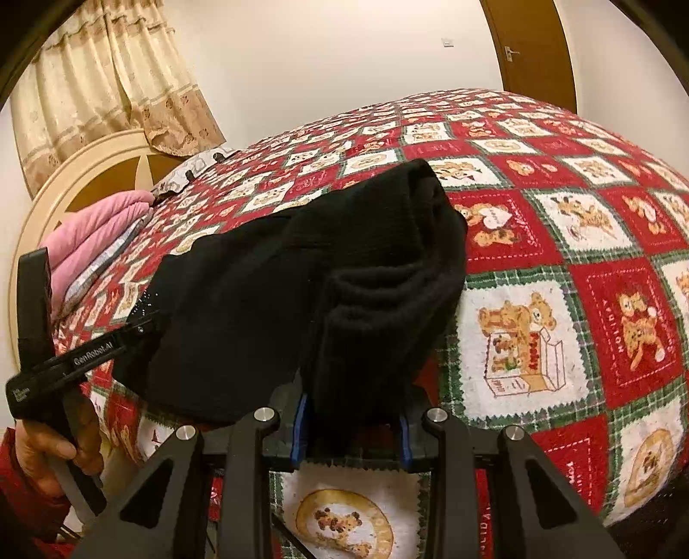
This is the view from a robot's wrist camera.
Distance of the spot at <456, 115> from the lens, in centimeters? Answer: 46.8 centimeters
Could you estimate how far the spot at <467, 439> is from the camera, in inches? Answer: 2.4 inches
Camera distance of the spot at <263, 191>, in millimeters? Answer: 422 millimeters
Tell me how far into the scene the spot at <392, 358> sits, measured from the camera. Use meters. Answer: 0.091 meters
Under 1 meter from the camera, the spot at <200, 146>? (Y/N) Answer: N
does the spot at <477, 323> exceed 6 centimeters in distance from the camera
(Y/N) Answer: Y
